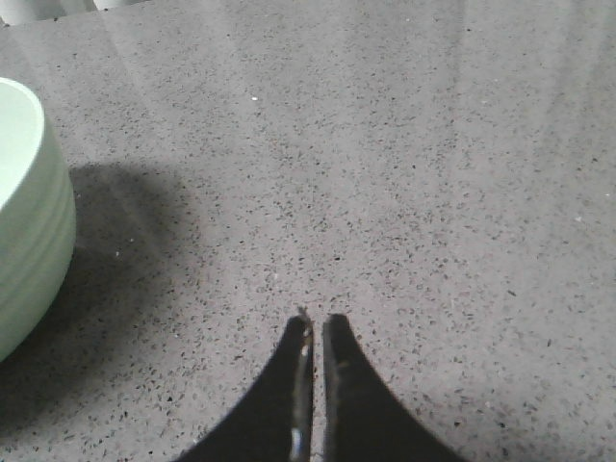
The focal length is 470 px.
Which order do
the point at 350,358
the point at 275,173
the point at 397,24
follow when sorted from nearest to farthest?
the point at 350,358 < the point at 275,173 < the point at 397,24

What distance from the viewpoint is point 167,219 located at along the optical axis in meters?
0.300

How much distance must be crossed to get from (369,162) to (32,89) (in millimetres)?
348

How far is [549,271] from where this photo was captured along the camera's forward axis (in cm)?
23.3

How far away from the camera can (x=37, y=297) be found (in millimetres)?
216

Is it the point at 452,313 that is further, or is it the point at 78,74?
the point at 78,74

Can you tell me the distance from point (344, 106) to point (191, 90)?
14.0 centimetres

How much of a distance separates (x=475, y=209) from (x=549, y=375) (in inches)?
3.90

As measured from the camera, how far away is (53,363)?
24.0 cm

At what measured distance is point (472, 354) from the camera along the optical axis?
0.689 feet

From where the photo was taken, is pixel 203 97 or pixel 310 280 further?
pixel 203 97

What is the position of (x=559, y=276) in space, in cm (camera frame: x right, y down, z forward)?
(12.0, 2.7, 23.0)

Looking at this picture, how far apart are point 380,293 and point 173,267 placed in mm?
120

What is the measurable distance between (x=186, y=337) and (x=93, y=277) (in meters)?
0.078

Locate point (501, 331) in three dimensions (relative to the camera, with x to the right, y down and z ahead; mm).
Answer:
(86, 50, 215)

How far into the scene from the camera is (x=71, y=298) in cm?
26.8

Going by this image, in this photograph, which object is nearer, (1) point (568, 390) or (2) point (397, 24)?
(1) point (568, 390)

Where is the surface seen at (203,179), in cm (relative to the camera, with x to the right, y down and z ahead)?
(-7.4, -2.8, 32.3)

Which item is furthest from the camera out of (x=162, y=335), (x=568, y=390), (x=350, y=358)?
(x=162, y=335)

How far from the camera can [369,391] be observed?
0.259ft

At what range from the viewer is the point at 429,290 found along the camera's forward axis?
0.236 m

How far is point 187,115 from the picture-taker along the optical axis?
1.249ft

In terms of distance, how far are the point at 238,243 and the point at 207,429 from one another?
0.346ft
